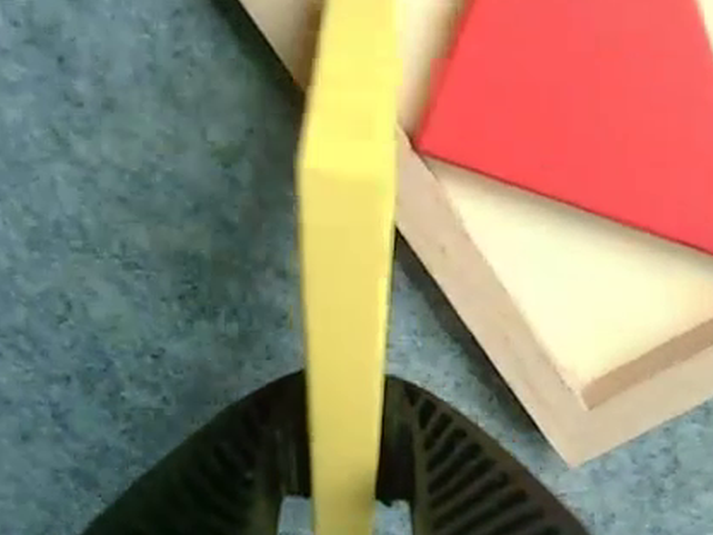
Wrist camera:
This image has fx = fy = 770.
Input: Measure the square wooden tray near (684, 354) to the red triangle near (597, 78), straight line. I need it in centimeters. Number only.
Output: 5.4
Input: What's the range from the camera to the square wooden tray near (684, 354)? I need it in centimeters. Number only.
Output: 13.9
Input: Depth reading at the red triangle near (597, 78)? I need it in centimeters. Number only.
Output: 12.0
Input: distance from pixel (143, 163) to pixel (160, 98)? I need it in centimeters. Number only.
Output: 1.2
Input: Depth comparison between pixel (84, 189) and pixel (360, 384): which is farther?
Output: pixel (84, 189)
Input: How far apart are pixel (137, 244) and pixel (695, 201) in real space, point to point? I need it in centimeters. Number only.
Output: 9.8
